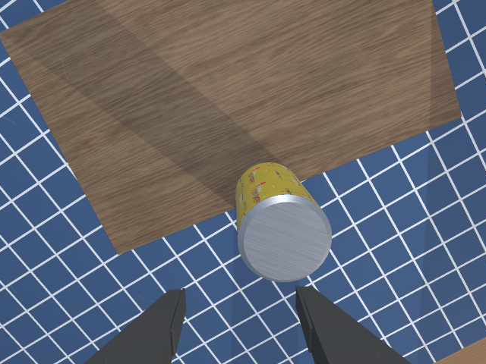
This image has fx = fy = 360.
Distance of point (61, 304) from the lens? Measure in m.
0.387 m
How much distance separates the camera from the can at (279, 225)? Measure in m.
0.242 m
I'd like the distance from the camera to point (346, 41). Measure in m.
0.330 m
